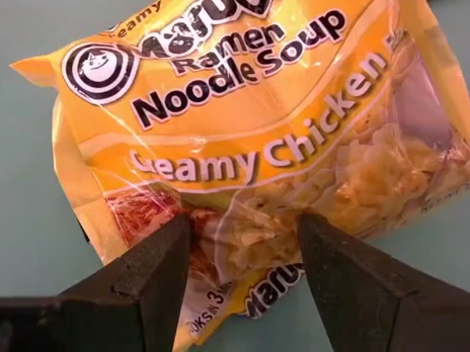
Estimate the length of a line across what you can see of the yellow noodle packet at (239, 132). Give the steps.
True size ≈ 12.3 cm
Edges: (79, 220), (438, 24)
Size in the image = √((438 − 79)² + (220 − 24)²) = 409 px
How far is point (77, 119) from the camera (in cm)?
9.2
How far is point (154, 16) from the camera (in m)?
0.096
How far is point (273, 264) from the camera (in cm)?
9.9
